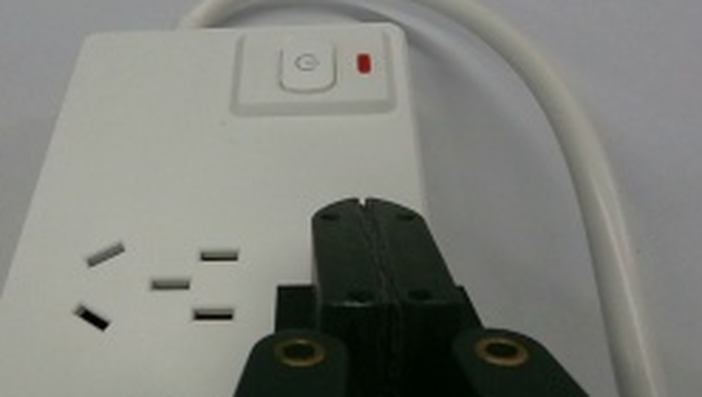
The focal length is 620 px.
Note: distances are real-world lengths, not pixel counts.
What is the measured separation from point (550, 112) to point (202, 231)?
0.105 m

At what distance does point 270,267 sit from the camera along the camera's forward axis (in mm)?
119

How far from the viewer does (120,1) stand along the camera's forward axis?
0.205 m

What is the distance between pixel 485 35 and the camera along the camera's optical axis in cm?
18.5

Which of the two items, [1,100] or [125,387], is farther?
[1,100]

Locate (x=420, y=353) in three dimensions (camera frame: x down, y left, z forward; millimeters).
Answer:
(19, -8, 76)

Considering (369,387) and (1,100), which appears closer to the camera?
(369,387)

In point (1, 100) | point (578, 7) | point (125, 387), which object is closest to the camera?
point (125, 387)

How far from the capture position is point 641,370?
13.3 centimetres

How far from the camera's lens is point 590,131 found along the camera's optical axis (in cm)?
16.9

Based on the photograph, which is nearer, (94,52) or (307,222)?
(307,222)

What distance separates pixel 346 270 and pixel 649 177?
0.113 meters

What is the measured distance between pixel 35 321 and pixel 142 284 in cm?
2.1

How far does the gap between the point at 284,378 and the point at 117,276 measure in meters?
0.064

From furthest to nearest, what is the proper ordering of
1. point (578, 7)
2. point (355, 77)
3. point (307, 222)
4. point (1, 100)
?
point (578, 7), point (1, 100), point (355, 77), point (307, 222)

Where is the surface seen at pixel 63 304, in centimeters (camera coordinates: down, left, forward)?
(2.0, 5.5, 11.3)

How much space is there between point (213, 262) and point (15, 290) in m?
0.039

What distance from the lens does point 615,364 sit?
13.4 centimetres

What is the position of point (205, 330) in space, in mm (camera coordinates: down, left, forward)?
(24, 27, 111)

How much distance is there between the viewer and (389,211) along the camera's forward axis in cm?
9.8

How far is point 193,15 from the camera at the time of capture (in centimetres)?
18.5

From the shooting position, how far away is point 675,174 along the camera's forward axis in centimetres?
16.4

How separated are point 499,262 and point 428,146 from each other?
39 millimetres
